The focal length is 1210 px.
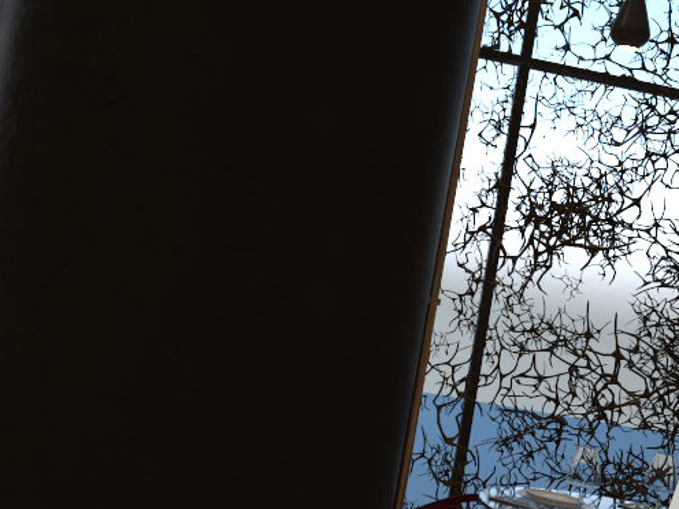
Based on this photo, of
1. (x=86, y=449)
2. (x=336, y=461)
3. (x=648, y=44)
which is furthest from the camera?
(x=648, y=44)

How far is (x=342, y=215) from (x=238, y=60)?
0.10 m

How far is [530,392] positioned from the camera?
7.03m

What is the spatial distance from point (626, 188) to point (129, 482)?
679 centimetres

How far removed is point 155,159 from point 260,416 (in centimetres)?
14

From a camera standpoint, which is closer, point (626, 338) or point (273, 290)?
point (273, 290)

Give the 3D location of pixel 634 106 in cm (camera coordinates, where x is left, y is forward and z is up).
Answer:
(-170, 715, 86)

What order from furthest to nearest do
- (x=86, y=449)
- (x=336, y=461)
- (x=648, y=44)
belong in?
(x=648, y=44) > (x=336, y=461) > (x=86, y=449)

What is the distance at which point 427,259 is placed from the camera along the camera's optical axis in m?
0.71

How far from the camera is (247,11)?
0.61m

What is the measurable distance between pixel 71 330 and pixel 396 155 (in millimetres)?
196

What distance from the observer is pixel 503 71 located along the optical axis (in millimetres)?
6970

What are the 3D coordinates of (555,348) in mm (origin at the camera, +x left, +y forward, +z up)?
(-1220, 7060, -529)

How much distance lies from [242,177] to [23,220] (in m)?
0.12

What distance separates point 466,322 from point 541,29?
173 cm

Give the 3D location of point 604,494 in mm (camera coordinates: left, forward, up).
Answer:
(-1500, 7131, -1364)

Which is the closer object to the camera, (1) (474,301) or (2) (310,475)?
(2) (310,475)

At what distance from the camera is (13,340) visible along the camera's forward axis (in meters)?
0.62

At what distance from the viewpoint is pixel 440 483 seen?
6.92 meters

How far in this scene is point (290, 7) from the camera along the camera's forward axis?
0.62 m

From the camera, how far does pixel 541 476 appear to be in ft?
22.1

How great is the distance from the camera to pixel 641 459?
22.0ft

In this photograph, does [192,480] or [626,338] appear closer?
[192,480]
